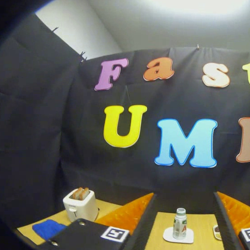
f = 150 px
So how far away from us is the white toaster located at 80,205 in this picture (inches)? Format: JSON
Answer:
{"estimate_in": 22.3}
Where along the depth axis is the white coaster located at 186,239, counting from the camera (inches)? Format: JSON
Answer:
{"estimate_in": 16.0}
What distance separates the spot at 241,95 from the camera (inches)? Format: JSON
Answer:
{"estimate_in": 26.1}
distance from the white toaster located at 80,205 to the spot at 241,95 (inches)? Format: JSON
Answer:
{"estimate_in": 43.8}
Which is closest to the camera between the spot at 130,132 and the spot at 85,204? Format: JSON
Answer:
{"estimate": "spot at 85,204"}
